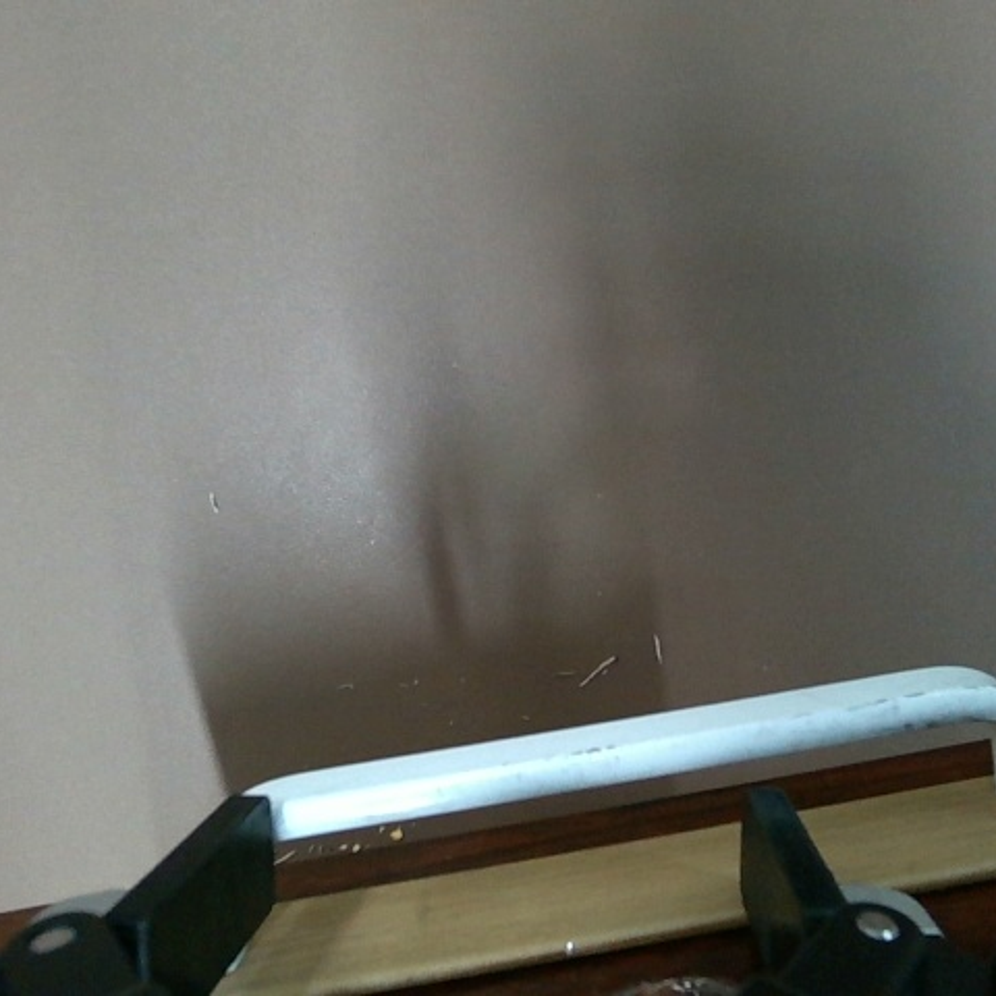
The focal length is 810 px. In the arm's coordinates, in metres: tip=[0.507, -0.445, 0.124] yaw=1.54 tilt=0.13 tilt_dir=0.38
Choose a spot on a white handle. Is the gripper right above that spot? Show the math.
White handle: pixel (619, 752)
Going straight down, the gripper lands at: (510, 598)
Offset right in the picture ≈ 0.021 m
Offset up in the picture ≈ 0.017 m, ignoring height (the point only appears below the landing spot because of the viewpoint)
Picture right, in the arm's axes = (cos(yaw), sin(yaw)) = (cos(1.54), sin(1.54)) = (0.031, 1.000)
Picture up, in the arm's axes = (-sin(yaw), cos(yaw)) = (-1.000, 0.031)
Move = offset right · picture right + offset up · picture up = 0.021 · (0.031, 1.000) + 0.017 · (-1.000, 0.031) = (-0.016, 0.022) m
New position = tip + move = (0.507, -0.445) + (-0.016, 0.022) = (0.491, -0.423) m
Distance to move = √((-0.016)² + 0.022²) = 0.027 m
Lined up (within 0.02 m)? 0.027 ≥ 0.02, so no
